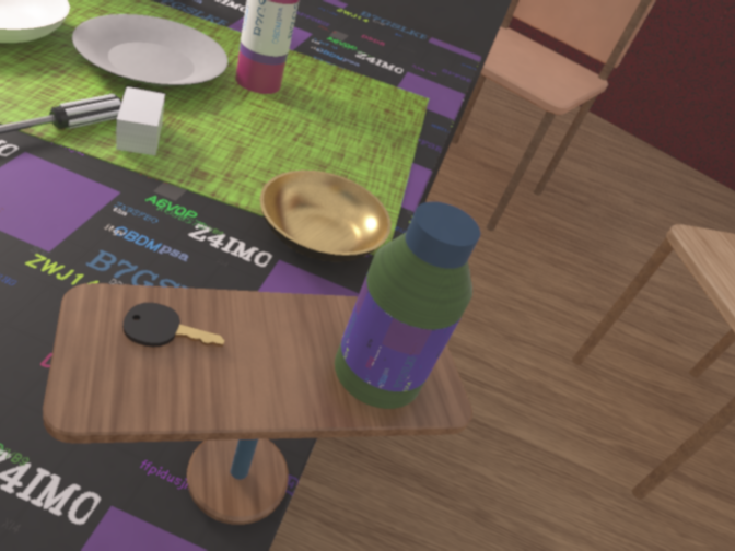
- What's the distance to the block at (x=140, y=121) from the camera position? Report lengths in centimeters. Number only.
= 60.8
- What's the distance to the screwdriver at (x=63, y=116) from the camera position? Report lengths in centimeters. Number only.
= 60.7
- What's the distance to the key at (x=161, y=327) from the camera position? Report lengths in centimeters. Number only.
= 31.2
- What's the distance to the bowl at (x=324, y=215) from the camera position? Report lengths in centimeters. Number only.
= 63.2
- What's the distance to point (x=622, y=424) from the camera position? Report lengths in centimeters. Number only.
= 157.6
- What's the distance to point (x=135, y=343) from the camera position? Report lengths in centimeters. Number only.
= 30.4
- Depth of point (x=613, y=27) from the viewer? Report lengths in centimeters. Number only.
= 196.7
